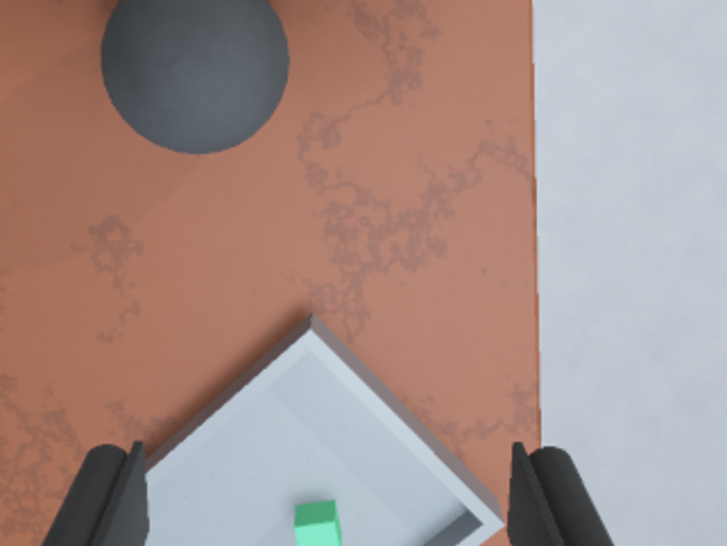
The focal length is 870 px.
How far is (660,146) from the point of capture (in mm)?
1090

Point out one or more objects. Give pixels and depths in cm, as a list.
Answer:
- block (318, 531): 37.8 cm
- tray (252, 499): 39.4 cm
- ball (195, 60): 27.4 cm

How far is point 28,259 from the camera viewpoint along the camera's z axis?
0.362 m

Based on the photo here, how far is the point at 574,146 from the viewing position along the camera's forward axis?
1089mm

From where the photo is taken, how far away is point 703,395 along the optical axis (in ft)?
3.911

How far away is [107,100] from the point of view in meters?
0.343

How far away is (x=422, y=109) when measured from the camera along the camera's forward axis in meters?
0.345

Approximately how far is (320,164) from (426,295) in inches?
2.81

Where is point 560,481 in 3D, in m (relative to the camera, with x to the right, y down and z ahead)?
(0.032, 0.034, 0.148)

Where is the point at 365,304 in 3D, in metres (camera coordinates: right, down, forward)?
(0.001, 0.013, 0.370)

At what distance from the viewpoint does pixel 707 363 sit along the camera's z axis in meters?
1.178

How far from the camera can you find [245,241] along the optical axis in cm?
36.1
